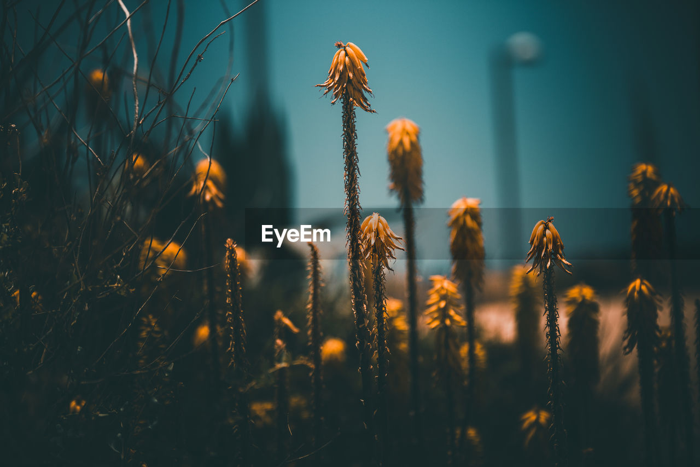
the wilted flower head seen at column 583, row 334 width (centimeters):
5
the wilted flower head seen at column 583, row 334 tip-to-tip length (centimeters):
19
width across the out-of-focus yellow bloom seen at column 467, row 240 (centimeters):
6
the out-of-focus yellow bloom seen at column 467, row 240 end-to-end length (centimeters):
14
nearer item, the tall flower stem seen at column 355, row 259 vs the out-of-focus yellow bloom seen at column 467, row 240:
tall flower stem
